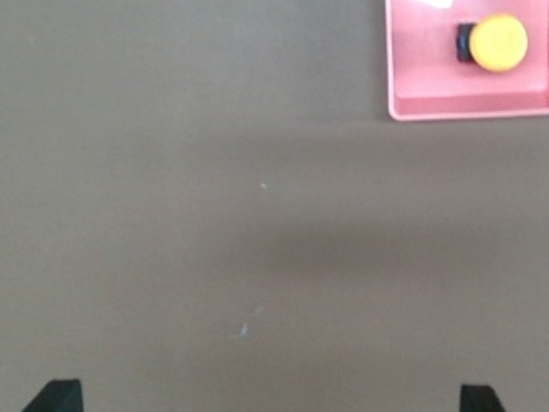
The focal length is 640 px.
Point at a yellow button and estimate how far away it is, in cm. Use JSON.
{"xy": [498, 37], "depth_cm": 44.6}
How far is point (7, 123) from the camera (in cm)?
54.9
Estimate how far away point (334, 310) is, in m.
0.572
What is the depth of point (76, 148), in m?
0.551
